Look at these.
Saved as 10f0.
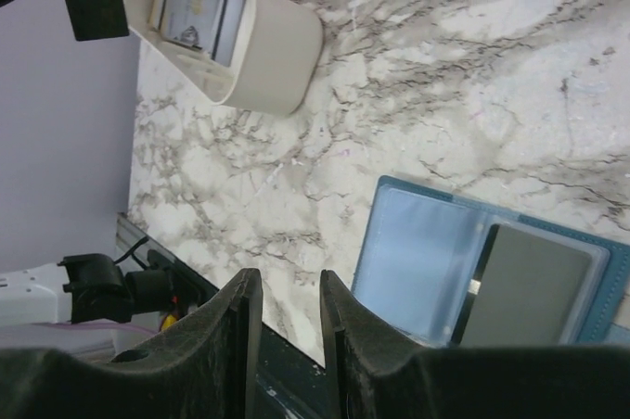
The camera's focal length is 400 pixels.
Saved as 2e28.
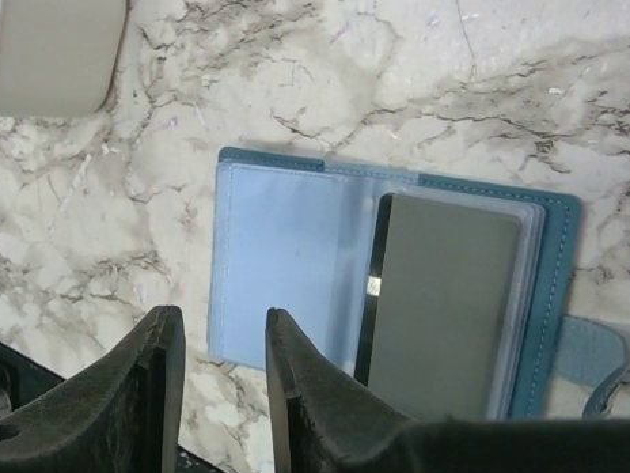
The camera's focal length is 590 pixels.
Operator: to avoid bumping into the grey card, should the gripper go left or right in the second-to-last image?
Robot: left
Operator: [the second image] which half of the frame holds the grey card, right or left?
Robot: right
